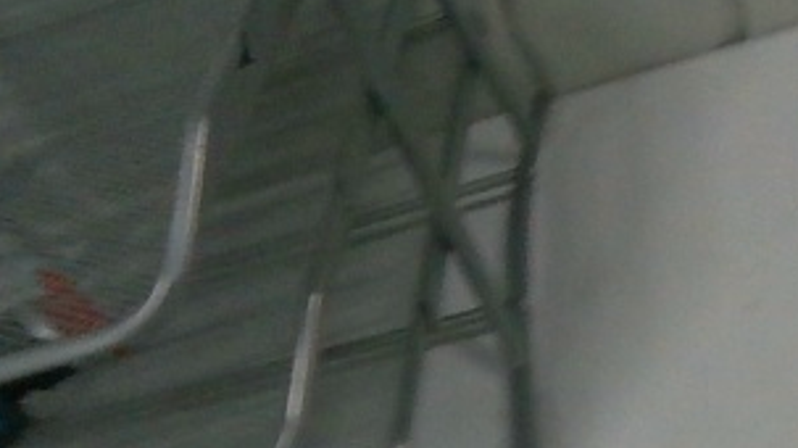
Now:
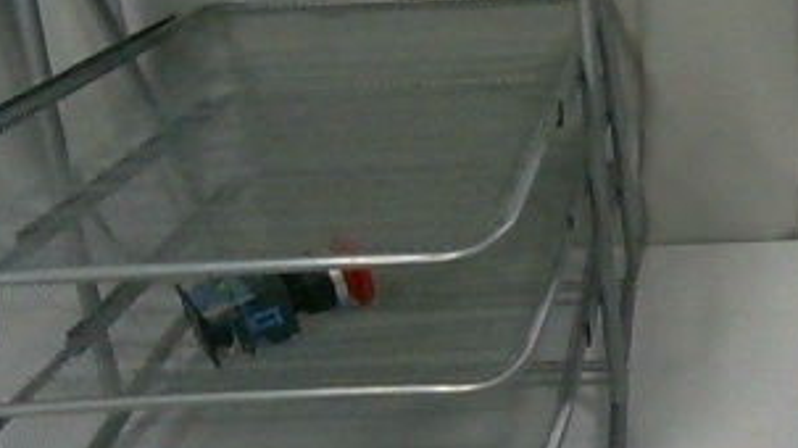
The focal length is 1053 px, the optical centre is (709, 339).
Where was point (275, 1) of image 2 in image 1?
out of view
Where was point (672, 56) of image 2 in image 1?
out of view
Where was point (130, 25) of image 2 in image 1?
out of view
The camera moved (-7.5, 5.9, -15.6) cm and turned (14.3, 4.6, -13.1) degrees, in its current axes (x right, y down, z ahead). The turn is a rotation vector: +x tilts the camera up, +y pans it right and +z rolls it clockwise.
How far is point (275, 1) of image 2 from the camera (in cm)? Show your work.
In image 1: out of view, so can't triangulate
Depth ~ 66.2 cm
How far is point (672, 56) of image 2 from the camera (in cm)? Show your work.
In image 1: out of view, so can't triangulate
Depth ~ 67.0 cm
